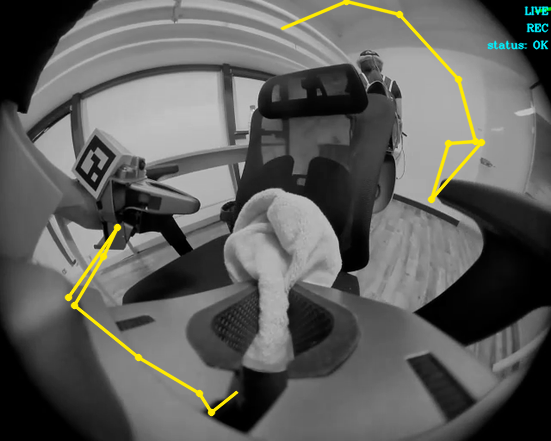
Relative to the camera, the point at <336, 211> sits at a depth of 32 centimeters.
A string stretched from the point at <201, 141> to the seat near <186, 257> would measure 129 centimeters.
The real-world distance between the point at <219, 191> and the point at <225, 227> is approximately 49 centimeters.
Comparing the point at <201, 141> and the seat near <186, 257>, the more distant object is the point at <201, 141>.
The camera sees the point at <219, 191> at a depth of 147 centimeters.
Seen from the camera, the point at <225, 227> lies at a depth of 128 centimeters.
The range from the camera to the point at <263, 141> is 44 centimeters.
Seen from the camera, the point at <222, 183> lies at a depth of 143 centimeters.
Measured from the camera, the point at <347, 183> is 30 centimeters away.
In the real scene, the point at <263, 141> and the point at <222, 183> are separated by 116 centimeters, point to point.
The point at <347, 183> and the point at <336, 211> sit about 8 centimeters from each other.
